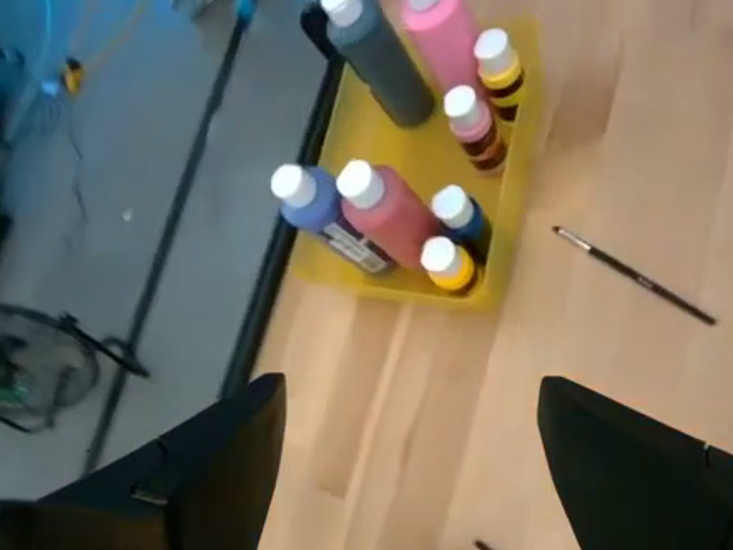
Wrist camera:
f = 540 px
Give the two-axis move, ignoring depth, that centers the gripper on the yellow-ochre paint bottle at <501, 73>. (in cm) right: 10.2, up: 8.3
How far must the jaws travel forward to reach the level of the yellow-ochre paint bottle at <501, 73> in cm? Leave out the unit. 37.6
to reach the white cap at <361, 185> the gripper should move how much each direction in its frame
(in cm) left: 1.1, up: 0.7, forward: 27.3
